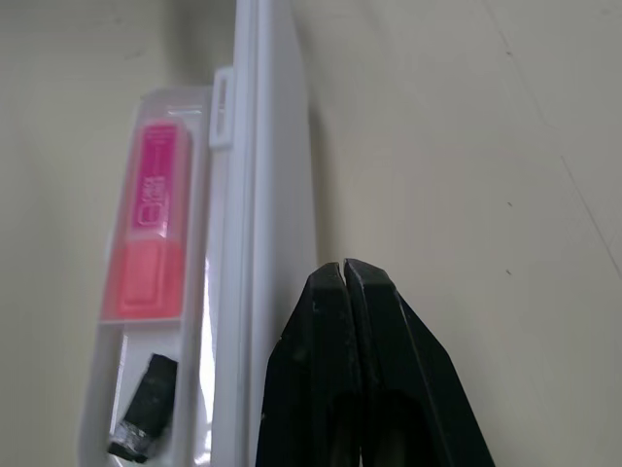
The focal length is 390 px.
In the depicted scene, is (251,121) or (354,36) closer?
(251,121)

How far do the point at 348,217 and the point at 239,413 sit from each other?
0.133 m

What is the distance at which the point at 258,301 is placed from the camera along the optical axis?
0.287ft

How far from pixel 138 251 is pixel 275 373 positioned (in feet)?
0.445

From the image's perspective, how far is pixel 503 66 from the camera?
25.2cm

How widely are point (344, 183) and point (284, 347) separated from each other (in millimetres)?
148

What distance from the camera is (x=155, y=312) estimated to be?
16.7 cm

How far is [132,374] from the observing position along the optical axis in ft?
0.549

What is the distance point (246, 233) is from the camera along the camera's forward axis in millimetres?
94

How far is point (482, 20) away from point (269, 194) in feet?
0.819

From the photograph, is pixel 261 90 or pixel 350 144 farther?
pixel 350 144

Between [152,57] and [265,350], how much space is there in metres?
0.226

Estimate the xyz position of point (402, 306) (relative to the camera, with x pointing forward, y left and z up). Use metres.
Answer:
(0.071, -0.018, -0.014)

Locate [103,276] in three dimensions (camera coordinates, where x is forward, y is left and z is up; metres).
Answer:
(0.187, 0.099, -0.021)

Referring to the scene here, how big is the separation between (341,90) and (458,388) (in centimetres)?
20.3

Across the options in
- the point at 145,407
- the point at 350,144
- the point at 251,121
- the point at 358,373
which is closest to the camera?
the point at 358,373

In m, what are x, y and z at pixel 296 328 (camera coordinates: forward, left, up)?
(0.070, 0.002, -0.017)

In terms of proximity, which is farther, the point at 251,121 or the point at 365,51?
the point at 365,51

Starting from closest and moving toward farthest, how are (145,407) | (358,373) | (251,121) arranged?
(358,373) → (251,121) → (145,407)

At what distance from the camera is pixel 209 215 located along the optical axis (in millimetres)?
198

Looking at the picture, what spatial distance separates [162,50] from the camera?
242 mm

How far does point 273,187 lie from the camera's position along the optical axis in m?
0.106

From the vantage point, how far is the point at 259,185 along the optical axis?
102mm
